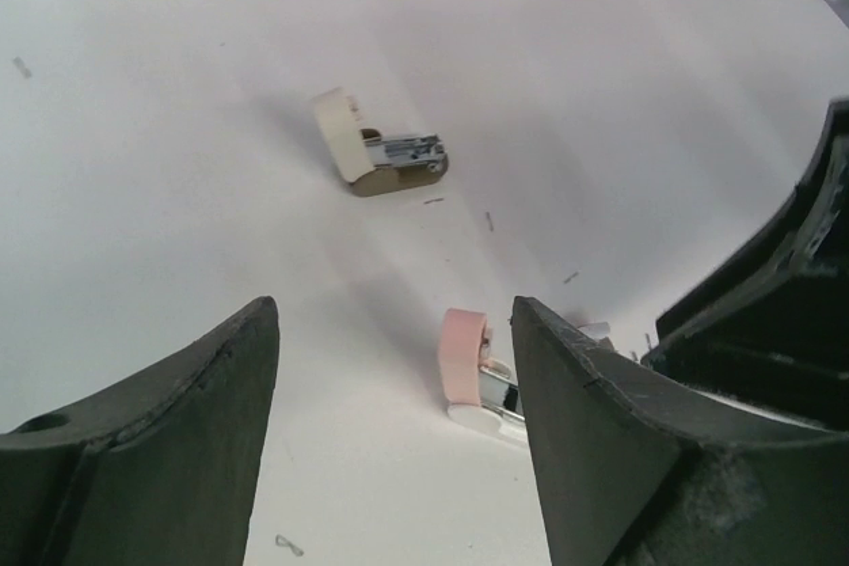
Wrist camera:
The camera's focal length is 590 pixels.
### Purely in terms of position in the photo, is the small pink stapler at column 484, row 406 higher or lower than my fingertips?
Lower

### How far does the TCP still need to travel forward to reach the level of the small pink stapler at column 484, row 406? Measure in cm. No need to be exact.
3 cm

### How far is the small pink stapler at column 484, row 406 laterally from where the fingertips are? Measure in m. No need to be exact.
Right by 0.04 m

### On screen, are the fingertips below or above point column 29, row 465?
Above

